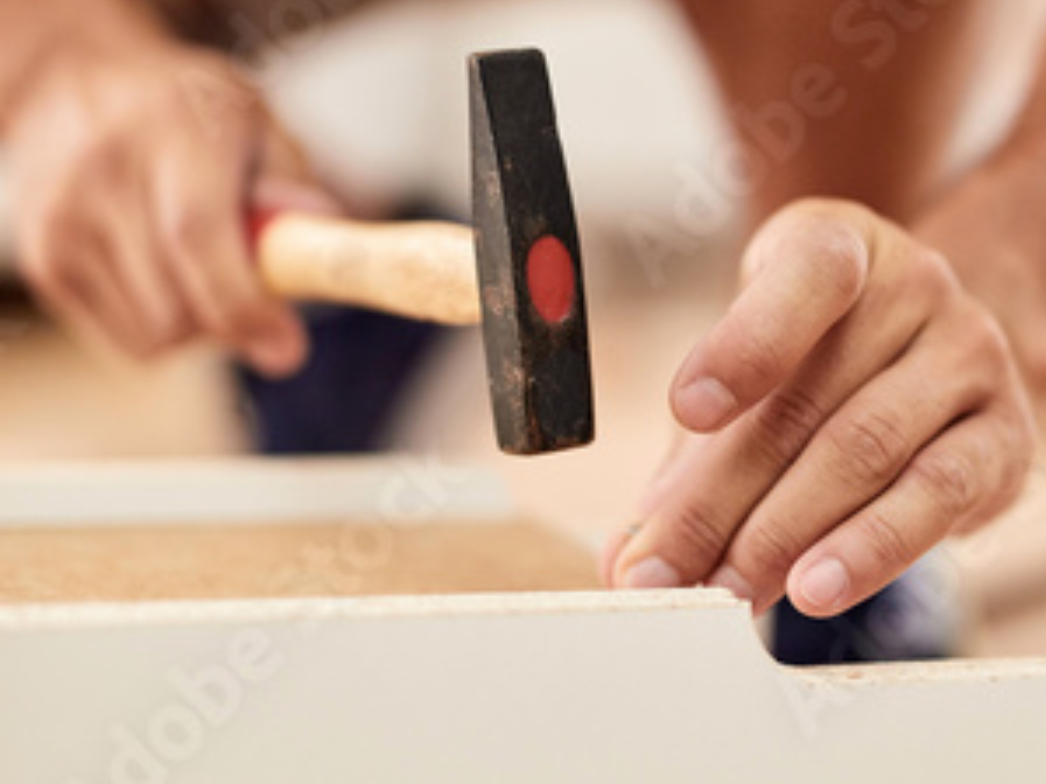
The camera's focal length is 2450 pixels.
distance camera to the wooden hammer handle (metres) = 0.721
